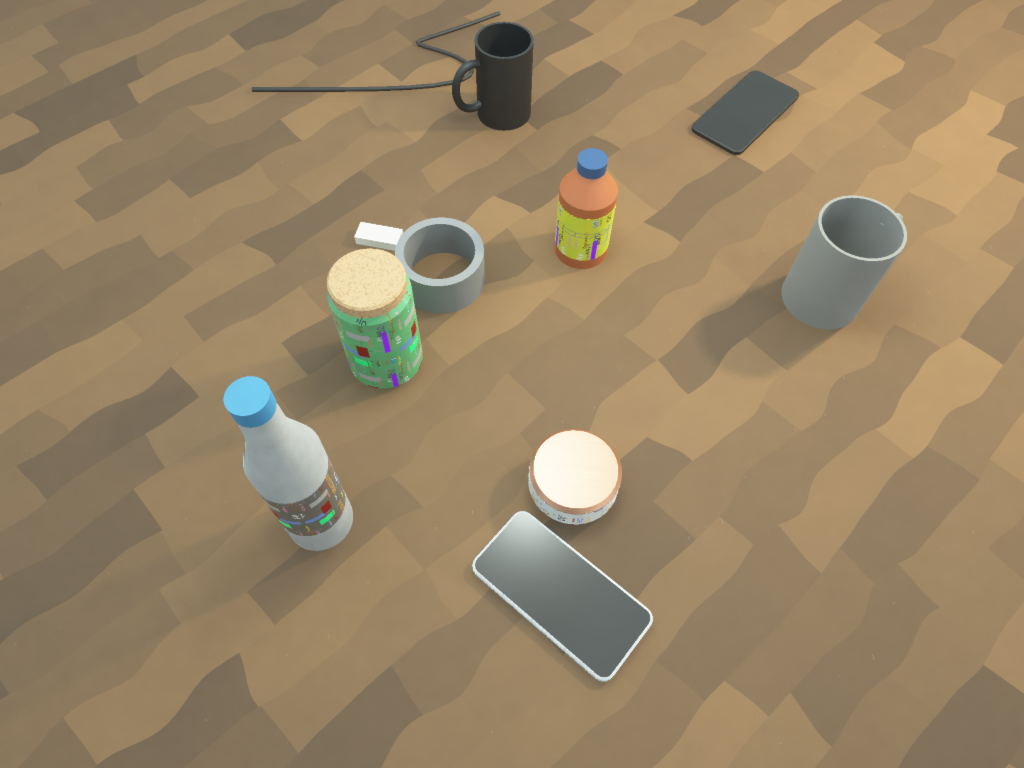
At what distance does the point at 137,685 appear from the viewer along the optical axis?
620mm

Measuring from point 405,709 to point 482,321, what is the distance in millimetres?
390

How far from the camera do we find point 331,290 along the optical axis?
0.658 metres

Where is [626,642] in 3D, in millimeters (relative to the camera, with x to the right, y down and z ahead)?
(96, 218, 633)

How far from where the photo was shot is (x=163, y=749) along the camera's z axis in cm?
59.6

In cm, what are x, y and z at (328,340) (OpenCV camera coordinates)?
(-19.4, -4.6, 79.4)

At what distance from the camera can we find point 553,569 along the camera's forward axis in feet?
2.178

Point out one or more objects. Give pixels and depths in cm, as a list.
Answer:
- block (377, 236): 85.3 cm

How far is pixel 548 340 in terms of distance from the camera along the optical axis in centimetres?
79.7

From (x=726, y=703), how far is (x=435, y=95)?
796 mm

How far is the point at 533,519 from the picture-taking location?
687mm

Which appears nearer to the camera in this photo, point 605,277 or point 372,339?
point 372,339

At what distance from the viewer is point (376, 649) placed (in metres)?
0.636

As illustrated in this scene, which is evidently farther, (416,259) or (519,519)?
(416,259)

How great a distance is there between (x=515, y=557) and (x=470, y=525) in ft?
0.175

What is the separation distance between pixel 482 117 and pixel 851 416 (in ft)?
1.867

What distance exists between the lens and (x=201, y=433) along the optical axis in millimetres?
738

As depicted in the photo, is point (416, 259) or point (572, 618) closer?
point (572, 618)
